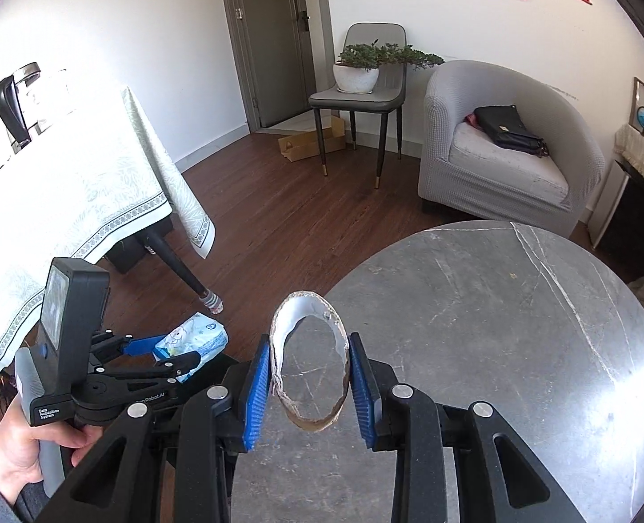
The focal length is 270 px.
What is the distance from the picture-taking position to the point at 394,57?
3.198ft

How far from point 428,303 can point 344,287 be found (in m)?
0.07

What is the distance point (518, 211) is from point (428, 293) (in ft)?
2.90

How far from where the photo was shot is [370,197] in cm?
123.6

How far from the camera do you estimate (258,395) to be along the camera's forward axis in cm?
8.0

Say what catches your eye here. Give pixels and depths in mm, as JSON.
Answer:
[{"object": "cardboard tube", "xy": [310, 365], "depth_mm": 176}, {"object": "tissue pack", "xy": [192, 339], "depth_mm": 245}, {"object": "round grey marble counter", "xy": [510, 325], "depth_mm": 180}]

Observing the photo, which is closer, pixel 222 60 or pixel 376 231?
pixel 376 231

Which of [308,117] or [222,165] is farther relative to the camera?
[308,117]

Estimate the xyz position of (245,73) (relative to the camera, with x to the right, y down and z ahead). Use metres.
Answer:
(-0.584, -1.505, 1.728)

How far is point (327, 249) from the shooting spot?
1015 millimetres

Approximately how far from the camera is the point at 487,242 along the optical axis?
24.7cm

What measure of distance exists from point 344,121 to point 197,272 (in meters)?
1.25

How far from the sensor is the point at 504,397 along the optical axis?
14.2 centimetres

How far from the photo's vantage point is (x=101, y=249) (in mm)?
407

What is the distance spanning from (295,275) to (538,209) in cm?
92.4

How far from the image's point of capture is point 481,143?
0.81m

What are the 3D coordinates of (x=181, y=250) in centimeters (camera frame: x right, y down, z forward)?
(-61.6, -5.2, 108.8)

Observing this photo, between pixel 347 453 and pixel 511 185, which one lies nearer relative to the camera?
pixel 347 453
